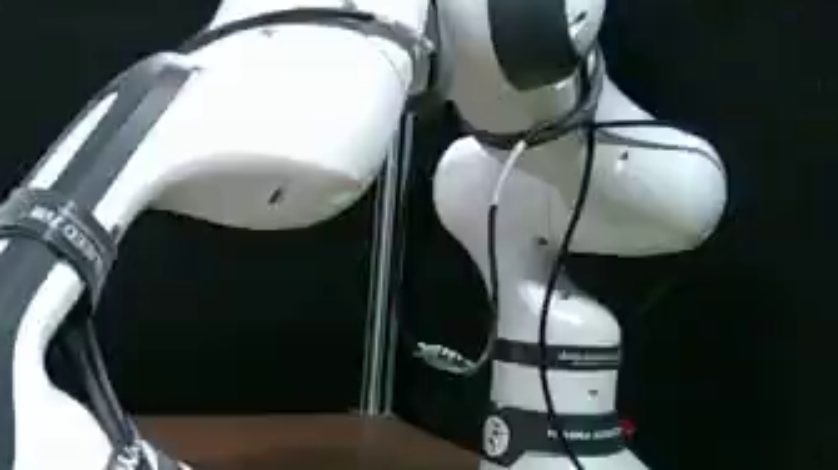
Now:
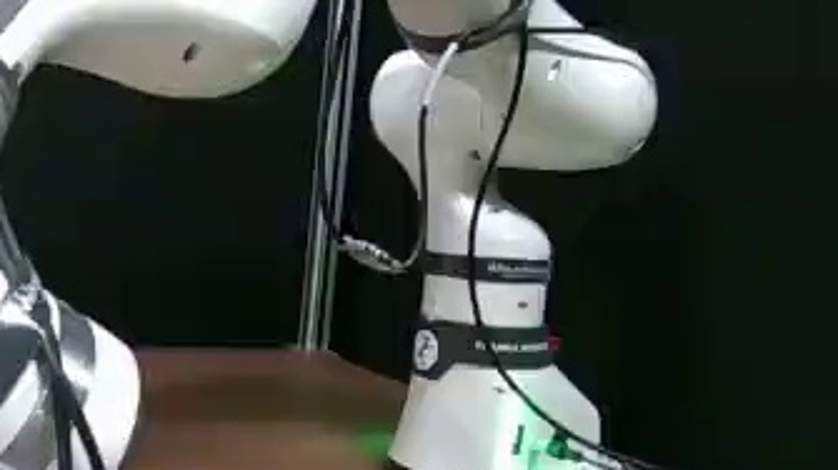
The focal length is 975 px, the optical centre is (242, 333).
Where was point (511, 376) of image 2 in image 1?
[584, 464]
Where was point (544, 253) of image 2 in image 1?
[614, 339]
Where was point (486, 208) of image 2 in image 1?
[556, 296]
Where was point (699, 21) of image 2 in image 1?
[765, 99]
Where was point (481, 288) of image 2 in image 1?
[552, 376]
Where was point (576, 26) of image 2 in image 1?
[644, 117]
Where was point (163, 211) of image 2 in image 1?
[225, 282]
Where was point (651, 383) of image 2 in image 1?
[727, 463]
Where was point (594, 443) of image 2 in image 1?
out of view
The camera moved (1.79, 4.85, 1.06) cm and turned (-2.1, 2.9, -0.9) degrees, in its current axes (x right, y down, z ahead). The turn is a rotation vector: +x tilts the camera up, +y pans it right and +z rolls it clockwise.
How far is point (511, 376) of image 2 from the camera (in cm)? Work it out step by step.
In image 1: (584, 464)
Lens distortion: small
Without the rotation = (584, 464) rotated by (2.1, -2.9, 0.9) degrees = (526, 431)
Disparity in y = 431 − 376 = 55 px
Pixels from centre = 431 − 333 = 98 px
Depth = (focal length × move down − pixels from centre × move ahead) ÷ disparity = (975 × 4.85 − 98 × 1.06) ÷ 55 = (4728.75 − 103.88) ÷ 55 = 4624.87 ÷ 55 = 84.1 cm
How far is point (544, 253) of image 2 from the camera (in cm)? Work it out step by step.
In image 1: (614, 339)
Lens distortion: small
Without the rotation = (614, 339) rotated by (2.1, -2.9, 0.9) degrees = (559, 309)
Disparity in y = 309 − 253 = 56 px
Pixels from centre = 309 − 333 = -24 px
Depth = (focal length × move down − pixels from centre × move ahead) ÷ disparity = (975 × 4.85 − (-24) × 1.06) ÷ 56 = (4728.75 − (-25.44)) ÷ 56 = 4754.19 ÷ 56 = 84.9 cm
